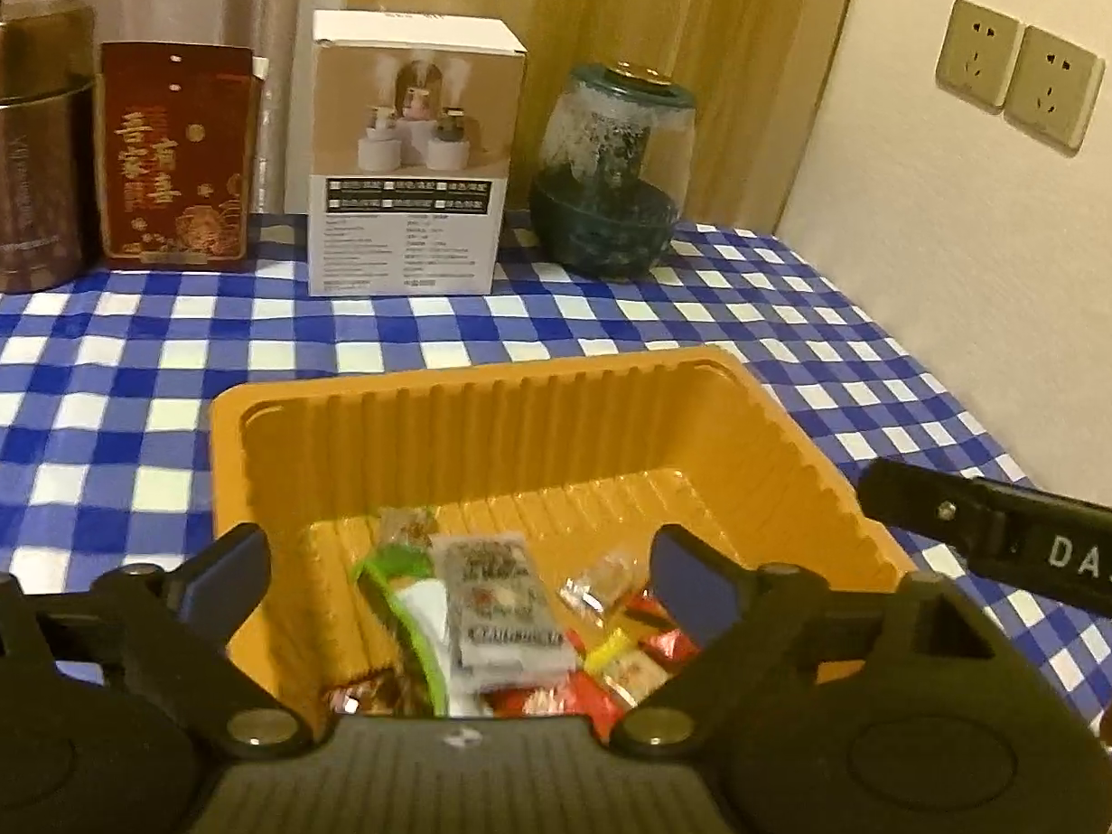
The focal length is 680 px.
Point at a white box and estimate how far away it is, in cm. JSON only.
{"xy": [415, 97], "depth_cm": 39.6}
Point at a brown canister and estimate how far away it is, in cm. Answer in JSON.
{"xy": [19, 64], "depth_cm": 33.4}
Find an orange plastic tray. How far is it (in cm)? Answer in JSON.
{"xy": [586, 452], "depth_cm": 34.7}
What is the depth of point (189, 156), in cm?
41.4
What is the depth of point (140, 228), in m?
0.435
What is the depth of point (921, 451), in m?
0.423
